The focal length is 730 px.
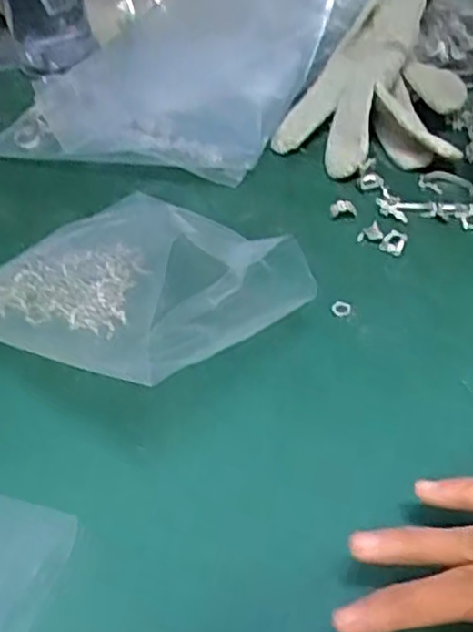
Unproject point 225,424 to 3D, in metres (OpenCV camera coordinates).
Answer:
(-0.005, 0.052, 0.346)

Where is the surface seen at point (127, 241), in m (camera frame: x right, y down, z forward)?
(-0.064, -0.044, 0.435)

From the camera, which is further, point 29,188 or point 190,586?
point 29,188

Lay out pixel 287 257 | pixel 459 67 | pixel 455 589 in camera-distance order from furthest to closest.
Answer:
pixel 459 67 → pixel 287 257 → pixel 455 589

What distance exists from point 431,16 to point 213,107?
0.645 ft

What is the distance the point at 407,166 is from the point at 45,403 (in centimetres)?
28.0

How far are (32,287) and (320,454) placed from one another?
0.623ft

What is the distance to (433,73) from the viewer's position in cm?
51.3

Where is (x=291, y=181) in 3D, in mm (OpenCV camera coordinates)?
(37, -89, 482)

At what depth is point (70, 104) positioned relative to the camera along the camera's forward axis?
0.540 metres

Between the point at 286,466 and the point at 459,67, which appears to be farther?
the point at 459,67

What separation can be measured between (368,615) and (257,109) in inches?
14.33

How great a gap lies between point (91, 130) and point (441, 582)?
39.8cm

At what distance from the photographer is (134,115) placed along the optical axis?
0.530 m

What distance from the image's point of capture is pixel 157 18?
61.8 centimetres

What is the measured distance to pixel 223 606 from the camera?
28.0 cm

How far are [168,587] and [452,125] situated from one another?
375mm

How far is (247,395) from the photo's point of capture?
0.358 meters

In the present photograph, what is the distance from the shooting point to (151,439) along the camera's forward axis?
0.338m

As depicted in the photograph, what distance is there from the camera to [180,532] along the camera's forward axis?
304 millimetres

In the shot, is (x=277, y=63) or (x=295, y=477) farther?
(x=277, y=63)

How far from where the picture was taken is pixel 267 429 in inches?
13.66

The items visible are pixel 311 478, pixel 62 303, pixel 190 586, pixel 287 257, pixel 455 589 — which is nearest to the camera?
pixel 455 589
